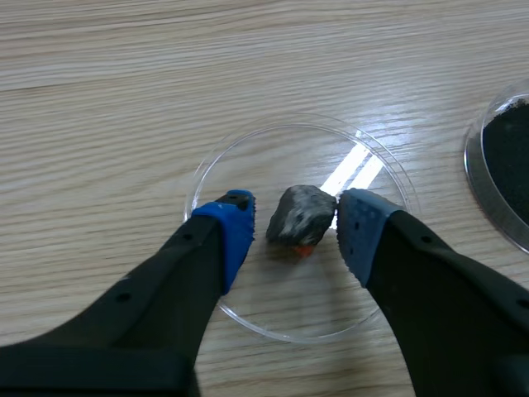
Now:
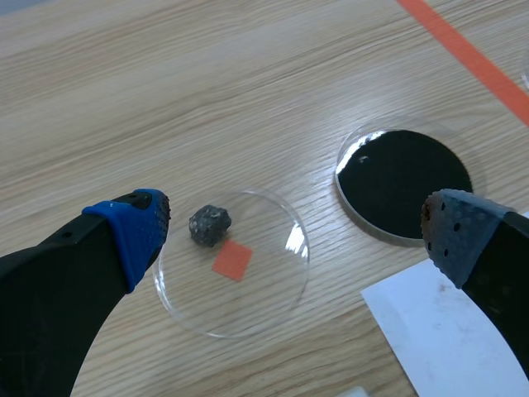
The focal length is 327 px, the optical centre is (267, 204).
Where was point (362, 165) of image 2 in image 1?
[508, 136]
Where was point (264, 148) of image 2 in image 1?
[369, 77]
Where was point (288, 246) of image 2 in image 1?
hidden
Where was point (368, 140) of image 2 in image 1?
[521, 103]
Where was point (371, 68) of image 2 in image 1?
out of view
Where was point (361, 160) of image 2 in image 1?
[508, 129]
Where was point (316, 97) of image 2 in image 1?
[455, 26]
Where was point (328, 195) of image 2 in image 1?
[451, 166]
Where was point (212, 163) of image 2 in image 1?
[294, 80]
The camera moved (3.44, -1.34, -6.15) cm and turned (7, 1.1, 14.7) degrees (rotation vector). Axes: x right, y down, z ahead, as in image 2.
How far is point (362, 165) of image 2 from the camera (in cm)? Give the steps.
In image 1: (508, 136)
Lens distortion: small
Without the rotation = (508, 136) rotated by (-7, -1.1, -14.7) degrees = (473, 122)
Shift in x = 473 - 362 = 111 px
Pixels from centre = 473 - 267 = 206 px
Depth = (focal length × move right - pixels from centre × move ahead) / shift = (327 × 3.44 - 206 × (-6.15)) / 111 = (1124.88 - (-1266.9)) / 111 = 2391.78 / 111 = 21.5 cm
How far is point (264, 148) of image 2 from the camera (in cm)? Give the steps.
In image 1: (369, 77)
Lens distortion: small
Without the rotation = (369, 77) rotated by (-7, -1.1, -14.7) degrees = (329, 102)
Shift in x = 329 - 264 = 65 px
Pixels from centre = 329 - 267 = 62 px
Depth = (focal length × move right - pixels from centre × move ahead) / shift = (327 × 3.44 - 62 × (-6.15)) / 65 = (1124.88 - (-381.3)) / 65 = 1506.18 / 65 = 23.2 cm
